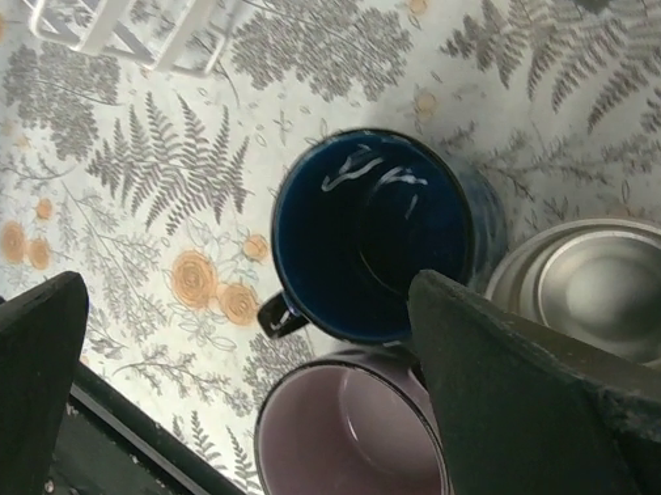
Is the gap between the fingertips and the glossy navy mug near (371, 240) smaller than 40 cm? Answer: Yes
